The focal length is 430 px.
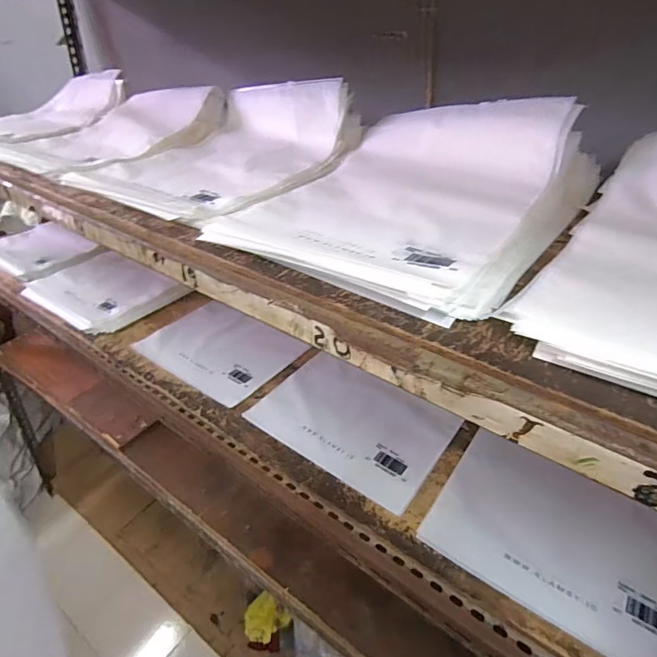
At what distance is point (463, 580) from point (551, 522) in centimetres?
14.0

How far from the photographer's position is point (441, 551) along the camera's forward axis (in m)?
0.53

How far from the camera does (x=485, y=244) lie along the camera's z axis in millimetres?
441

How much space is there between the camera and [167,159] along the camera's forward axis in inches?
29.40

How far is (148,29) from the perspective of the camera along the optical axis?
117.4 cm

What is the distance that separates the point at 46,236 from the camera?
1286mm

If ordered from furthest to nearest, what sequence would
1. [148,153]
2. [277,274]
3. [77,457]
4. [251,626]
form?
1. [77,457]
2. [251,626]
3. [148,153]
4. [277,274]

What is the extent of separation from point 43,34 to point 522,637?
2377 millimetres

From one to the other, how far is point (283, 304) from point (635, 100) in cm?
65.5

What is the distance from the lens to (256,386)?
2.555 ft

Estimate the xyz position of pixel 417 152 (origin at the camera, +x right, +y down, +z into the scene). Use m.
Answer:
(0.126, -0.250, 0.612)

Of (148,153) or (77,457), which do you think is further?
(77,457)

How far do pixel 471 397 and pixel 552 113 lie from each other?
0.41 meters

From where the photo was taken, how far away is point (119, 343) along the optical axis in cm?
88.4

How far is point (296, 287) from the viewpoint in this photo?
42.1 centimetres

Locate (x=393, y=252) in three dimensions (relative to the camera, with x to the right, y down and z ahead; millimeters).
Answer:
(67, -79, 449)

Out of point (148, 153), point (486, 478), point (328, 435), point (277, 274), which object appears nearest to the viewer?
point (277, 274)

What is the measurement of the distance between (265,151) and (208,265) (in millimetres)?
351

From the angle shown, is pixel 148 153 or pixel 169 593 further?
pixel 169 593

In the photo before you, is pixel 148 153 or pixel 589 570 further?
pixel 148 153

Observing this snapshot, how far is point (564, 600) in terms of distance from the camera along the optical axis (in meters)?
0.48

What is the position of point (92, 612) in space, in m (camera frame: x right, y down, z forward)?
(-0.821, 0.989, 1.534)

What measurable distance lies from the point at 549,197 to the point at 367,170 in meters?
0.25
